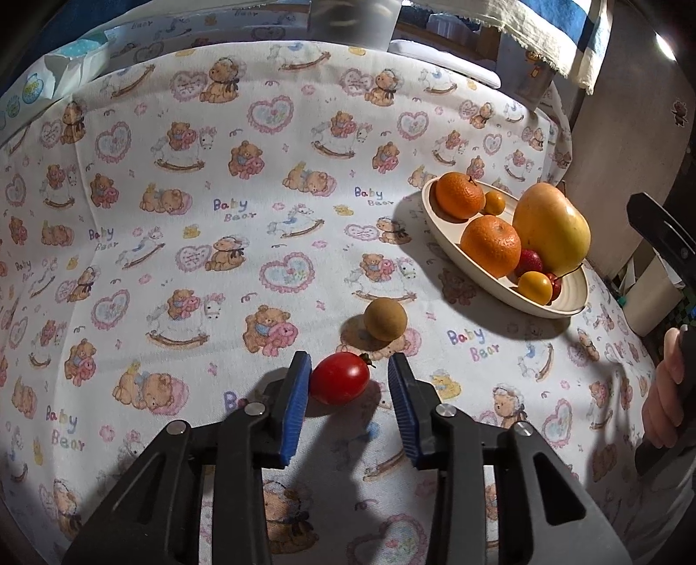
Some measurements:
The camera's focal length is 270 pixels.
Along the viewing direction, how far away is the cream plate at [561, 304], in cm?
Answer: I'd say 18.8 cm.
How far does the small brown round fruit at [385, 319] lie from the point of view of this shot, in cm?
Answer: The small brown round fruit at [385, 319] sits about 13.8 cm away.
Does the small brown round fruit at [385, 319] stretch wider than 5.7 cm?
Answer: No.
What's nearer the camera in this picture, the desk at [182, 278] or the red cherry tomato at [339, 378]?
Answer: The red cherry tomato is closest.
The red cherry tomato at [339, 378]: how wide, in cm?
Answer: It's about 2.6 cm across.
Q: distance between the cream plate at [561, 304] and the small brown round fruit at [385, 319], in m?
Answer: Around 0.185 m.
